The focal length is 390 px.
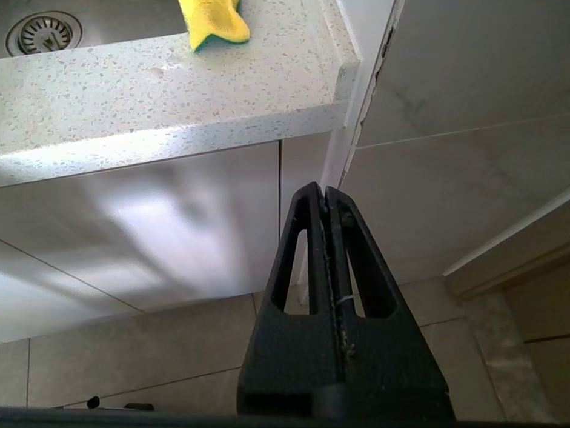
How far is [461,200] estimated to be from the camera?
59.4 cm

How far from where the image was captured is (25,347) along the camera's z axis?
3.604 ft

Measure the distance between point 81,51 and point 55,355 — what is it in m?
1.056

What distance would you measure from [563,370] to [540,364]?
87 millimetres

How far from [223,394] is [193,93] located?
3.159 ft

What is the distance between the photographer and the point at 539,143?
17.63 inches

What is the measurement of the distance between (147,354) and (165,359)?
0.175ft

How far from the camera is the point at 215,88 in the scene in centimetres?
30.2

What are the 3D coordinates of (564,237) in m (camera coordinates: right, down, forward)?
(0.496, 0.041, 0.685)

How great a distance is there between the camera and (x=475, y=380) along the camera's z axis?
1.087 m

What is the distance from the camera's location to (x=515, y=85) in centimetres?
32.3

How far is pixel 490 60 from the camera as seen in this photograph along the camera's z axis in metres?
0.285

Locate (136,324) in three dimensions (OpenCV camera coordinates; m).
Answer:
(-0.434, 0.319, 1.131)

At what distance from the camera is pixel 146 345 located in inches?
43.62

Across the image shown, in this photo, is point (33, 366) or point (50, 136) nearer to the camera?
point (50, 136)

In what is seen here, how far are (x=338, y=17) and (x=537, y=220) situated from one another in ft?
2.143

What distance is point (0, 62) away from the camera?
1.033 feet

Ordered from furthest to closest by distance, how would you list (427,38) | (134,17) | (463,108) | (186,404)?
(186,404)
(134,17)
(463,108)
(427,38)

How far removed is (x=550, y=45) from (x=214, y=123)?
0.255 meters

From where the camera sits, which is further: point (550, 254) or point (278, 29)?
point (550, 254)

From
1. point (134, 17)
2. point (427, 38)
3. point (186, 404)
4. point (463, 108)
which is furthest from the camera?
point (186, 404)

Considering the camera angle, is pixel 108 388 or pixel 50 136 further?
pixel 108 388

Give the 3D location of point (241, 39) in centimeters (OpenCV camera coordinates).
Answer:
(-3.5, -14.0, 31.2)
